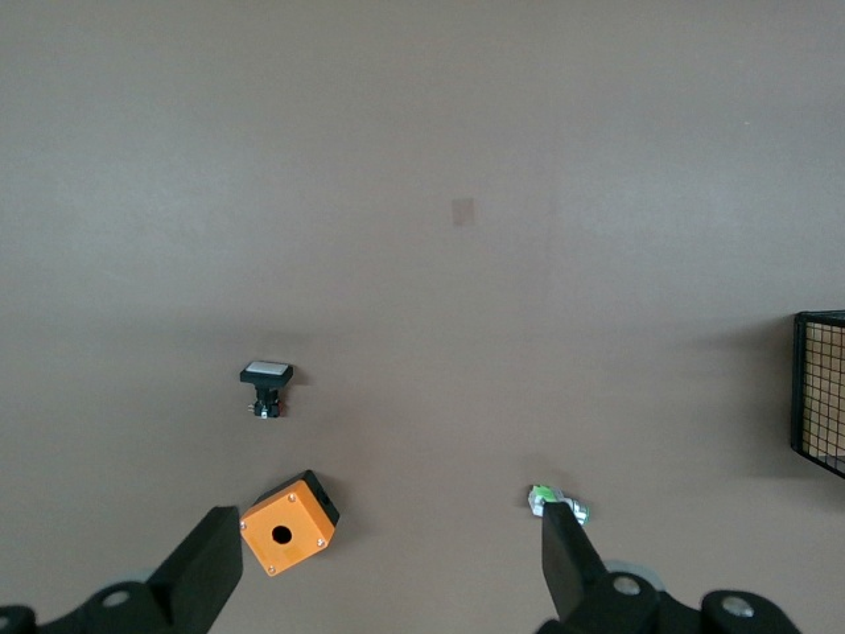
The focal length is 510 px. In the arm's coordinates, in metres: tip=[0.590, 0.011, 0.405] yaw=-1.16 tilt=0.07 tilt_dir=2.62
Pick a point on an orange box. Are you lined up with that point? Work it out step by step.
Orange box: pixel (288, 525)
Going straight down, the gripper lands at: (438, 329)
Gap right in the picture ≈ -0.161 m
Gap up in the picture ≈ -0.199 m
Picture right, in the arm's axes = (cos(yaw), sin(yaw)) = (cos(-1.16), sin(-1.16)) = (0.399, -0.917)
Picture up, in the arm's axes = (-sin(yaw), cos(yaw)) = (0.917, 0.399)
Move = gap right * picture right + gap up * picture up = -0.161 * (0.399, -0.917) + (-0.199) * (0.917, 0.399) = (-0.247, 0.068) m
Target = tip + move = (0.590, 0.011) + (-0.247, 0.068) = (0.343, 0.079) m
Length of the move = sqrt((-0.247)^2 + 0.068^2) = 0.256 m
Lined up (within 0.02 m)? 0.256 >= 0.02, so no
